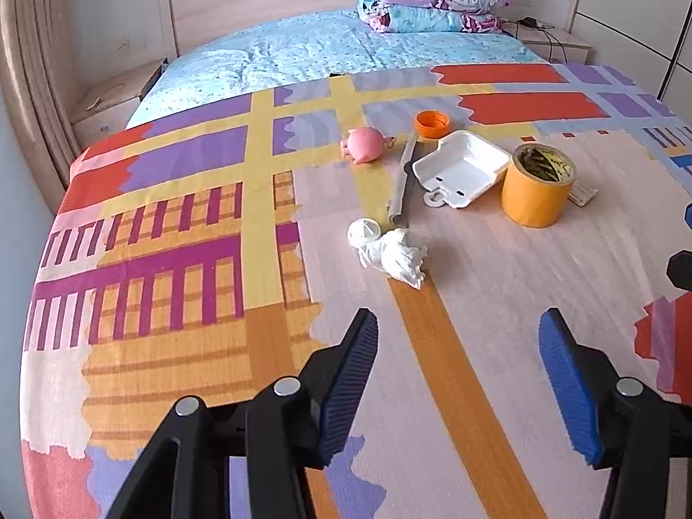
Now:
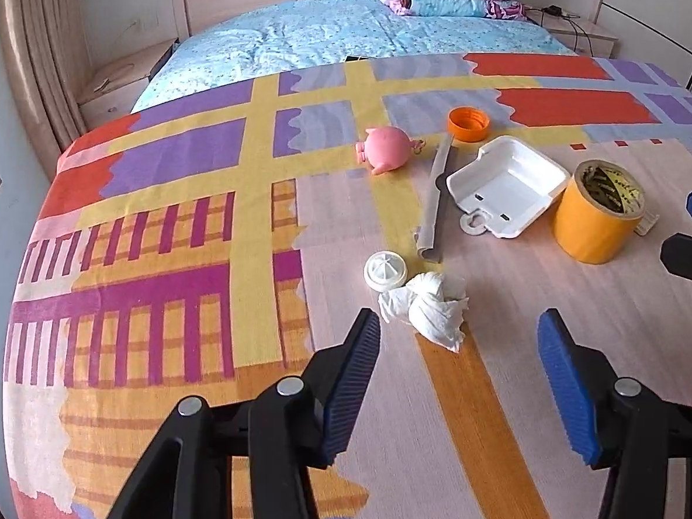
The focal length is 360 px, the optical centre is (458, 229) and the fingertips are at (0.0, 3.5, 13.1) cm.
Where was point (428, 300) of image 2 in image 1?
[395, 247]
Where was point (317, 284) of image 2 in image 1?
[311, 245]
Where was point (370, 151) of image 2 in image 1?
[352, 147]
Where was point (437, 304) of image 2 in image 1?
[402, 249]
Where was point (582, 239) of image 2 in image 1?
[523, 206]
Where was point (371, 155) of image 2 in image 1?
[353, 150]
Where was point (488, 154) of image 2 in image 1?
[446, 145]
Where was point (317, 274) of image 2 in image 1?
[311, 238]
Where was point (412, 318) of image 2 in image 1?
[384, 264]
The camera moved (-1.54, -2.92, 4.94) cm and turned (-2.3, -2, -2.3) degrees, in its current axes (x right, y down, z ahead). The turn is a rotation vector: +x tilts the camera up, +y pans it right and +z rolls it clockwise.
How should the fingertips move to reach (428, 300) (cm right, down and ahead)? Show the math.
In image 1: (395, 247)
Lens distortion: small
Corrected for the turn = (395, 247) rotated by (2.3, 2, 2.3) degrees = (408, 230)
Parallax in y = 230 - 300 = -70 px
Pixels from centre = 230 - 229 = 1 px
Depth = (focal length * move down - pixels from centre * move ahead) / parallax = (360 * (-2.92) - 1 * 4.94) / (-70) = (-1051.2 - 4.94) / (-70) = -1056.14 / (-70) = 15.1 cm
Right of the camera = (x - centre x) * depth / focal length = (428 - 458) * 15.1 / 360 = -1.3 cm
Down from the camera = (y - centre y) * depth / focal length = (300 - 229) * 15.1 / 360 = 3.0 cm
Offset = (right, down, depth) - fingertips = (-1.3, 3.0, 15.1) - (0.0, 3.5, 13.1) = (-1.3, -0.5, 2.0) cm
Between the fingers? no
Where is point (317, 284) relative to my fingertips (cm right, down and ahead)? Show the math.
In image 1: (311, 245)
Lens distortion: small
Corrected for the turn = (311, 245) rotated by (2.3, 2, 2.3) degrees = (325, 225)
Parallax in y = 225 - 284 = -59 px
Pixels from centre = 225 - 229 = -4 px
Depth = (focal length * move down - pixels from centre * move ahead) / parallax = (360 * (-2.92) - (-4) * 4.94) / (-59) = (-1051.2 - (-19.76)) / (-59) = -1031.44 / (-59) = 17.5 cm
Right of the camera ≈ -7.4 cm
Down from the camera ≈ 2.9 cm
Offset = (right, down, depth) - fingertips = (-7.4, 2.9, 17.5) - (0.0, 3.5, 13.1) = (-7.4, -0.6, 4.4) cm
Between the fingers? no
